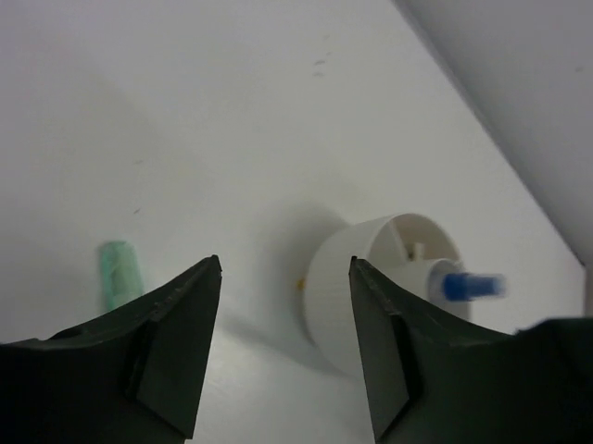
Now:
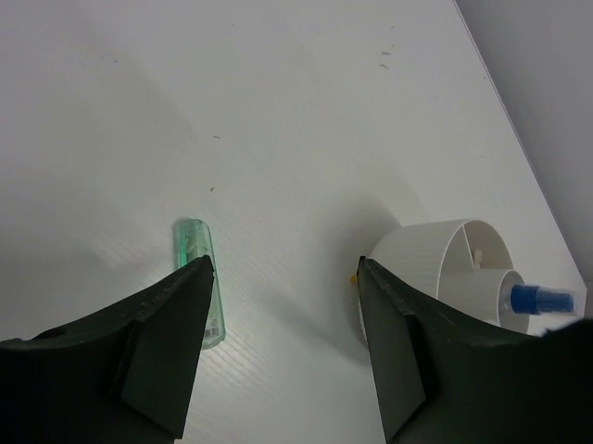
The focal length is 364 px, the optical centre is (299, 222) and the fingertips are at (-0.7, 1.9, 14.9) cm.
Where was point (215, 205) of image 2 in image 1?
[140, 226]
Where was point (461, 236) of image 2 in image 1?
[388, 231]
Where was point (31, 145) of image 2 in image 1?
out of view
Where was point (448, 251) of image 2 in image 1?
[373, 248]
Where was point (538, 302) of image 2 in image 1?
[467, 289]
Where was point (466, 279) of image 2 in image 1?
[399, 273]
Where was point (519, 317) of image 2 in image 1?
[456, 306]
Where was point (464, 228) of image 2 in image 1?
[392, 224]
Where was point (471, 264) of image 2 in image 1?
[402, 257]
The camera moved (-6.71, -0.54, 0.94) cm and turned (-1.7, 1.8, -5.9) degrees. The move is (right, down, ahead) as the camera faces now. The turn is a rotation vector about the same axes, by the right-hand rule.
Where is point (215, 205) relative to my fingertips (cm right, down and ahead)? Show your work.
Same point in image 1: (140, 226)
Lens distortion: small
Without the rotation = (140, 226) rotated by (1.7, -1.8, 5.9) degrees = (127, 198)
Shift in x = 127 - 215 = -88 px
Pixels from centre = 127 - 299 = -172 px
Depth = (focal length × move right - pixels from centre × move ahead) / shift = (364 × (-6.71) - (-172) × 0.94) / (-88) = (-2442.44 - (-161.68)) / (-88) = -2280.76 / (-88) = 25.9 cm
Right of the camera = (x - centre x) × depth / focal length = (215 - 299) × 25.9 / 364 = -6.0 cm
Down from the camera = (y - centre y) × depth / focal length = (205 - 222) × 25.9 / 364 = -1.2 cm
From the fingertips = (right, down, depth) - fingertips = (-6.0, -1.2, 25.9) - (-0.7, 1.9, 14.9) = (-5.3, -3.1, 11.0) cm
Between the fingers? no
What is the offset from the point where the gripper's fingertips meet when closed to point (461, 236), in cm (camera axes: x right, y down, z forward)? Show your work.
Same point in image 1: (388, 231)
Lens distortion: small
Without the rotation = (388, 231) rotated by (1.7, -1.8, 5.9) degrees = (375, 229)
Shift in x = 375 - 461 = -86 px
Pixels from centre = 375 - 299 = 76 px
Depth = (focal length × move right - pixels from centre × move ahead) / shift = (364 × (-6.71) - 76 × 0.94) / (-86) = (-2442.44 - 71.44) / (-86) = -2513.88 / (-86) = 29.2 cm
Right of the camera = (x - centre x) × depth / focal length = (461 - 299) × 29.2 / 364 = 13.0 cm
Down from the camera = (y - centre y) × depth / focal length = (236 - 222) × 29.2 / 364 = 1.1 cm
From the fingertips = (right, down, depth) - fingertips = (13.0, 1.1, 29.2) - (-0.7, 1.9, 14.9) = (13.7, -0.8, 14.3) cm
Between the fingers? no
